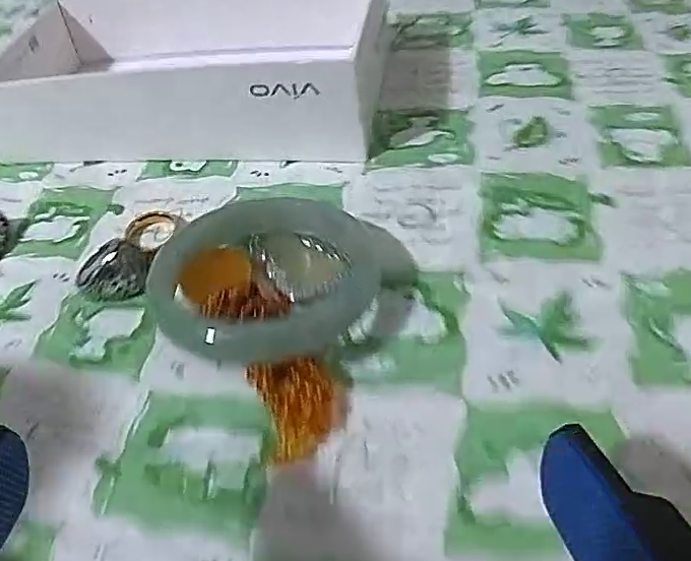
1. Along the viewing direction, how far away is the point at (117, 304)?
20.4 cm
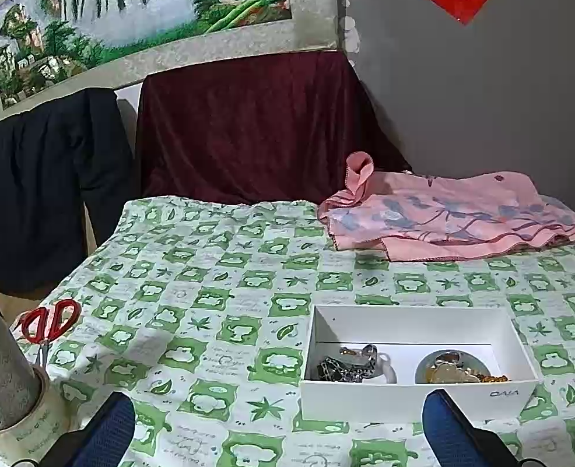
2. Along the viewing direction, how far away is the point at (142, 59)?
79.7 cm
